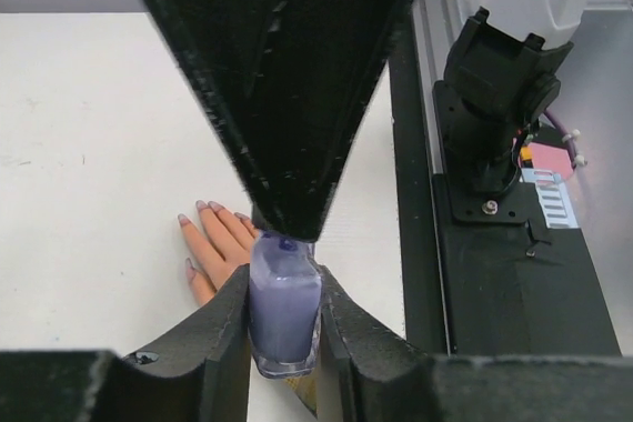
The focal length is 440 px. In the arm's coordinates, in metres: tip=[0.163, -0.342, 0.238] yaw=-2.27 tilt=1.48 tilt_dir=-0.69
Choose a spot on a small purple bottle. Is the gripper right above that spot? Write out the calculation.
Small purple bottle: pixel (287, 280)
Spot straight below the gripper: (283, 275)
Gap right in the picture ≈ 0.004 m
Gap up in the picture ≈ -0.023 m
Picture right, in the arm's axes = (cos(yaw), sin(yaw)) = (cos(-2.27), sin(-2.27)) = (-0.644, -0.765)
Picture up, in the arm's axes = (-sin(yaw), cos(yaw)) = (0.765, -0.644)
Move = gap right · picture right + gap up · picture up = 0.004 · (-0.644, -0.765) + (-0.023) · (0.765, -0.644) = (-0.020, 0.012) m
New position = tip + move = (0.163, -0.342) + (-0.020, 0.012) = (0.143, -0.330) m
Distance to move = √((-0.020)² + 0.012²) = 0.023 m
Lined up (within 0.02 m)? 0.023 ≥ 0.02, so no
